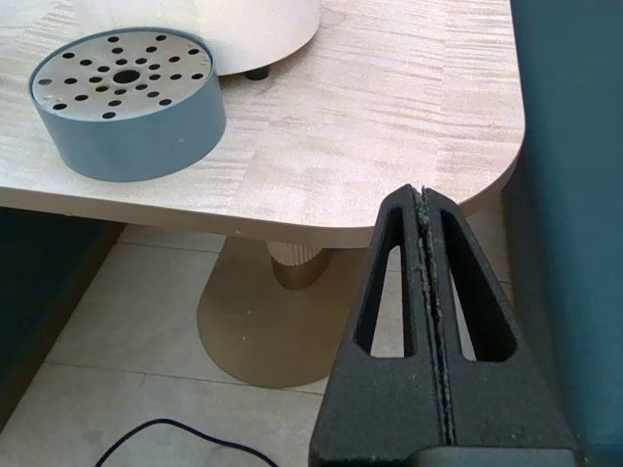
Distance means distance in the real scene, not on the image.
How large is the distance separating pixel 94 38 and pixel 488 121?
0.301m

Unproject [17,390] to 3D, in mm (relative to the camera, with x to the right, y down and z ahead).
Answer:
(-517, 278, 953)

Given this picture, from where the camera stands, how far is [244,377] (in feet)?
3.150

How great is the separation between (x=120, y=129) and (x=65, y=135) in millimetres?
34

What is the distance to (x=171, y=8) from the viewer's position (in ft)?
1.258

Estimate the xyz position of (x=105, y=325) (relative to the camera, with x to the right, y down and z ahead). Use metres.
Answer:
(-0.414, 0.188, 1.076)

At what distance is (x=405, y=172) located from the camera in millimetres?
334

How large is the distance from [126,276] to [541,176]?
885 mm

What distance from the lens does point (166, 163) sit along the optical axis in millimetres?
350

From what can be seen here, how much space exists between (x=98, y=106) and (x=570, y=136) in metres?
0.688

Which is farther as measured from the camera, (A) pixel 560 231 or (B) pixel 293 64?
(A) pixel 560 231

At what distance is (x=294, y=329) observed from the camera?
1017 millimetres

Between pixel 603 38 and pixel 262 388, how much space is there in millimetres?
966

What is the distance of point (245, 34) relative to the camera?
1.321ft

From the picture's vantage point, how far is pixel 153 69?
1.199ft

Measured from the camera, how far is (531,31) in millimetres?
996

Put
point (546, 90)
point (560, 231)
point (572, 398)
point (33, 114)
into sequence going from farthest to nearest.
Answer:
point (546, 90) → point (560, 231) → point (572, 398) → point (33, 114)

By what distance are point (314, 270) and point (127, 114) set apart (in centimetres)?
77.6

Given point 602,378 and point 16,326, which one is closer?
point 602,378

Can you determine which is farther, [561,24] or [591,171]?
[561,24]

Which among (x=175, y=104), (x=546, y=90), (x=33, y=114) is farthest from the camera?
(x=546, y=90)

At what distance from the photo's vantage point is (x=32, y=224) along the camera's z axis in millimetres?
932

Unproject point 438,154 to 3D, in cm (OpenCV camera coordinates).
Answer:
(8.8, -5.5, 34.3)
